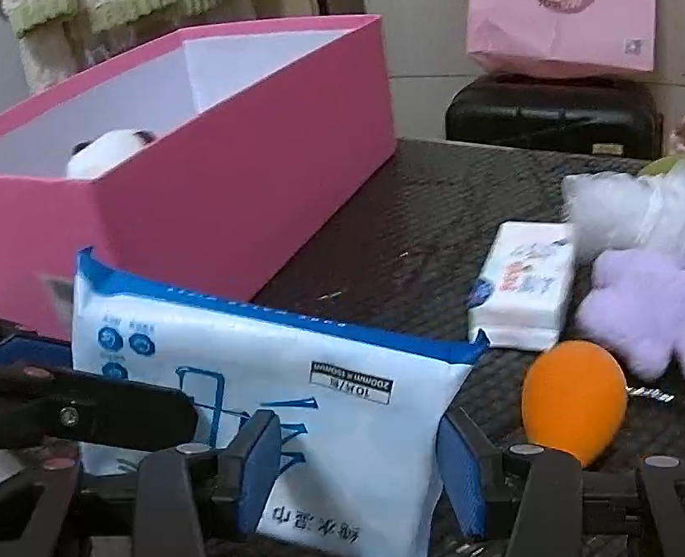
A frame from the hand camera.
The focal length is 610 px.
**nearer the camera? the surface at (649, 100) or the surface at (440, 307)**
The surface at (440, 307)

**Between the surface at (157, 320) and the surface at (443, 532), what's closest to the camera?**
The surface at (157, 320)

**Between the surface at (280, 7) and the surface at (100, 301), what's closest to the camera?**
The surface at (100, 301)

**Find the depth of the surface at (302, 380). I need it in centimetres.**
About 15.1 centimetres

